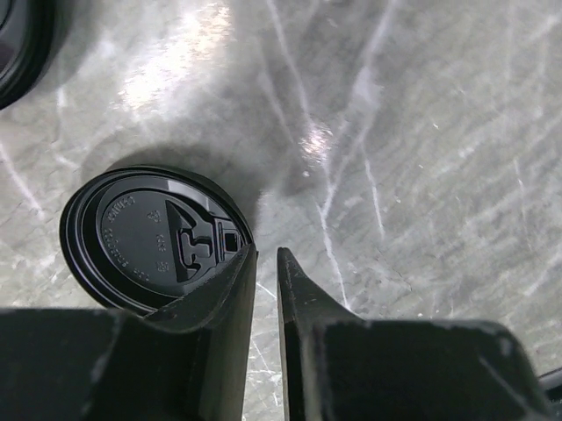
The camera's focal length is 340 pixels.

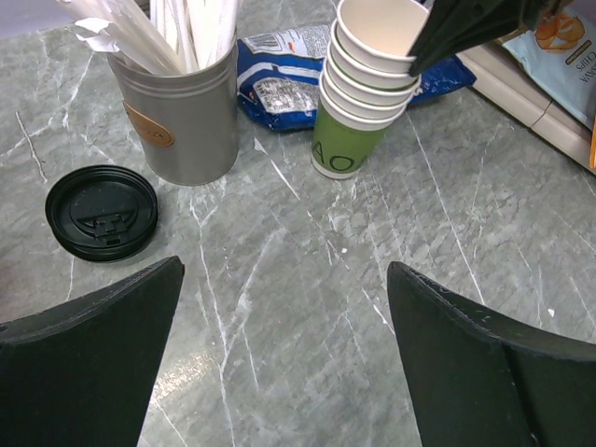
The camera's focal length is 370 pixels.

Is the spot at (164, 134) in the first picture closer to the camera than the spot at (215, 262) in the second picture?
Yes
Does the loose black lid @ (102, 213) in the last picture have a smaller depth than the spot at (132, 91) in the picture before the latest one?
No
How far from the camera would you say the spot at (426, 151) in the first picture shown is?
167 millimetres
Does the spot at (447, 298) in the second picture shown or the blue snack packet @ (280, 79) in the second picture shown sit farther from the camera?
The blue snack packet @ (280, 79) in the second picture shown
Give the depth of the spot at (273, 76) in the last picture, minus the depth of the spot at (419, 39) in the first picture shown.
279 millimetres
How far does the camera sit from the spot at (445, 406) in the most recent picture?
90 millimetres
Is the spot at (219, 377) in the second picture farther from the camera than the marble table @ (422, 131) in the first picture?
Yes
